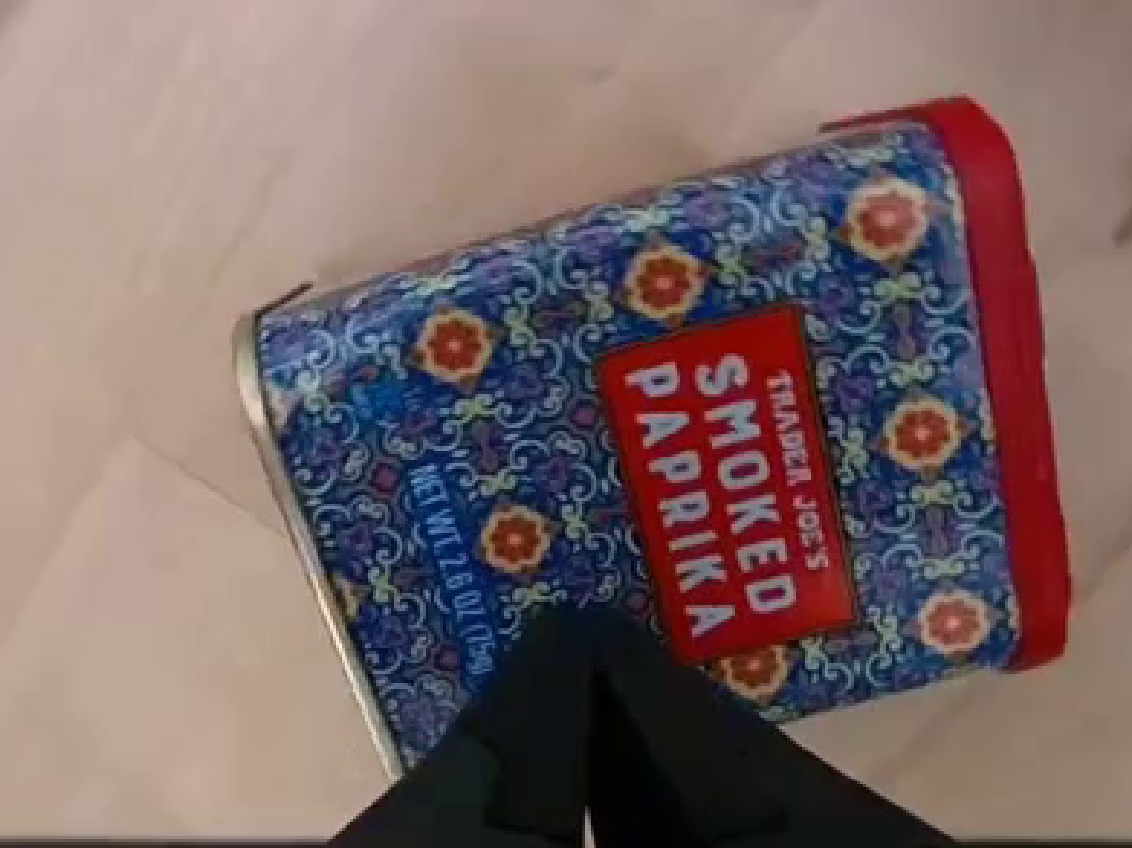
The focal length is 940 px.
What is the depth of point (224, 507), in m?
0.14
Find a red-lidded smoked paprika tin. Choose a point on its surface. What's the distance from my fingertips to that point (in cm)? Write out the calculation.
Where the fingertips would meet: at (575, 665), depth ≈ 11.0 cm
Red-lidded smoked paprika tin: at (676, 409), depth ≈ 9.7 cm
Ahead = object depth − fingertip depth = 9.7 − 11.0 = -1.3 cm
Right of the fingertips ≈ 0.9 cm
Down from the fingertips ≈ -2.9 cm
Distance = √(ahead² + right² + down²) = √((-1.3)² + 0.9² + (-2.9)²) = 3.3 cm
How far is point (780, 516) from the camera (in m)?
0.10
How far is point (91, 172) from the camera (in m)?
0.13
